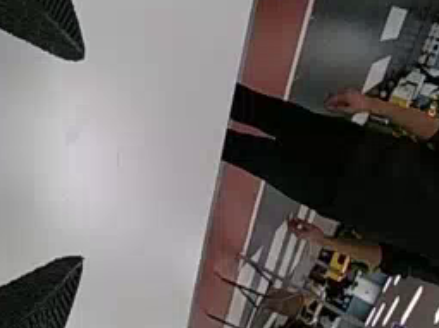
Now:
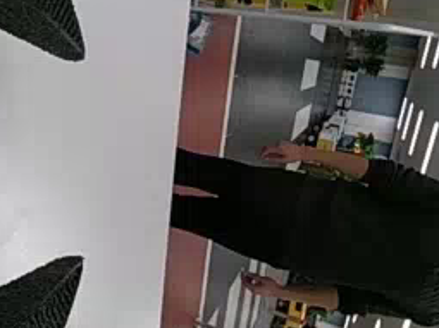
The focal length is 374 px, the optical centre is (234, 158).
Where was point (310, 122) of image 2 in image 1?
[385, 77]
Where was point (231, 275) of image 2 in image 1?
[279, 218]
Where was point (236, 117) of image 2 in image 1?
[306, 61]
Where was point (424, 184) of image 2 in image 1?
out of view
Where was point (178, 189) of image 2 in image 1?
[235, 126]
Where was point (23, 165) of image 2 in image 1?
[92, 69]
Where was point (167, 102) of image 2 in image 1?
[233, 28]
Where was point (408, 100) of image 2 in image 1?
out of view
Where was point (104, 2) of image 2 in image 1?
out of view
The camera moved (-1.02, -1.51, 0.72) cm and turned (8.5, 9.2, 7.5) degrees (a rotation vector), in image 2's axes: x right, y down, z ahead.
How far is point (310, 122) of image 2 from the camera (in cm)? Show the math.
Match in image 1: (385, 77)
Lens distortion: small
With the camera's turn undone = (385, 77) rotated by (-8.5, -9.2, -7.5) degrees = (309, 122)
Disparity in x = 309 − 310 = -1 px, too small to triangulate
Depth by eye ≈ 722.8 cm
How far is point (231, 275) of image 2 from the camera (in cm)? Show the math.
Match in image 1: (279, 218)
Lens distortion: small
With the camera's turn undone = (279, 218) rotated by (-8.5, -9.2, -7.5) degrees = (231, 273)
Disparity in y = 273 − 275 = -2 px, too small to triangulate
Depth by eye ≈ 435.8 cm
